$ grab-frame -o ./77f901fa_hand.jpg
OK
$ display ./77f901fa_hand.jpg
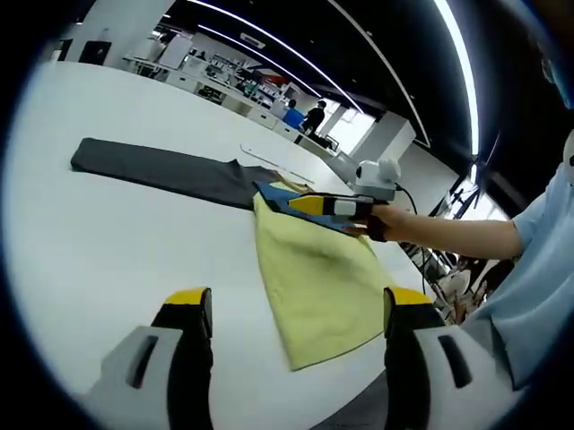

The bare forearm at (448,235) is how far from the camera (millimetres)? 261
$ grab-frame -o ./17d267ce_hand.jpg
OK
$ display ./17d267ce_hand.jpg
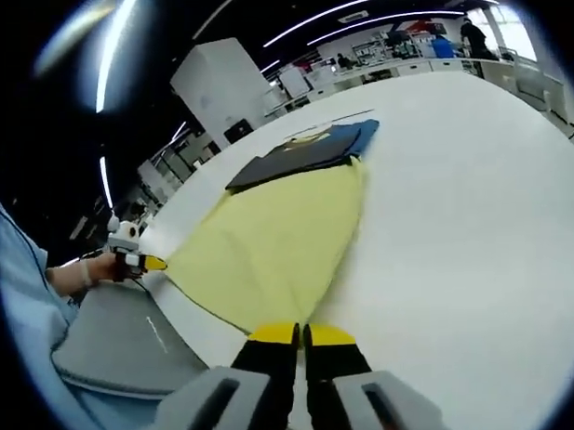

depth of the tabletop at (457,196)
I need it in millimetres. 127
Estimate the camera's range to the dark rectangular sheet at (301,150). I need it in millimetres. 389
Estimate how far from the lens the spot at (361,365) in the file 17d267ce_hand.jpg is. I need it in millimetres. 56
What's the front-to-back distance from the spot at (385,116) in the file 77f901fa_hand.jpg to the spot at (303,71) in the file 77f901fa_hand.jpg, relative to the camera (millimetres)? 1119
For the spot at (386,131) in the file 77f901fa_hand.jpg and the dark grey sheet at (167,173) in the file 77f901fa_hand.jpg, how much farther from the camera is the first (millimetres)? 3675
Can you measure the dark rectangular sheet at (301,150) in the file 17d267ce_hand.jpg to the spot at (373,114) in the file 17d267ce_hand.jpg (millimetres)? 195
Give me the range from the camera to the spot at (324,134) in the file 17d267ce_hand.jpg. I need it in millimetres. 406
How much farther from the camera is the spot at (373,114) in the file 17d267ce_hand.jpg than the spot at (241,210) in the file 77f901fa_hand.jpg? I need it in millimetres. 95
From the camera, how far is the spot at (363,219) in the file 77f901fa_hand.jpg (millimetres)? 308
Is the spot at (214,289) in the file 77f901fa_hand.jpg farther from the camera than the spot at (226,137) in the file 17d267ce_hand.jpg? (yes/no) no
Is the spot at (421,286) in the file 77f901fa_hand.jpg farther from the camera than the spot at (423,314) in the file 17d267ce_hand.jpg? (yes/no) yes
